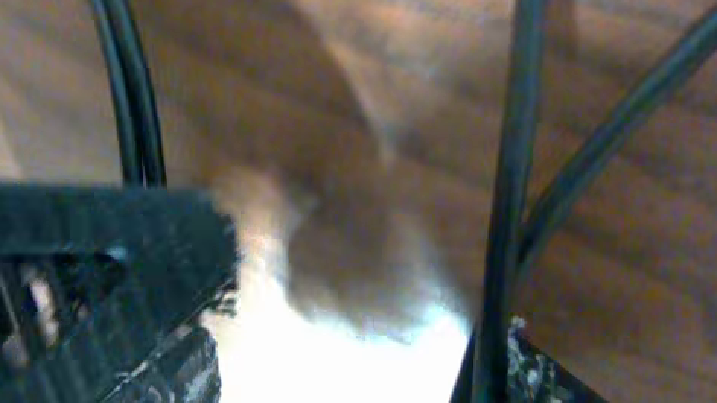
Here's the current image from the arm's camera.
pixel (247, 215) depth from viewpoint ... 4.5 inches
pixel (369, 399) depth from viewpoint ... 4.3 inches
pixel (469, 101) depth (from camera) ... 3.6 inches
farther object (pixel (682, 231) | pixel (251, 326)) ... pixel (251, 326)
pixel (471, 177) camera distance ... 3.7 inches
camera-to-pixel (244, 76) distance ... 4.3 inches
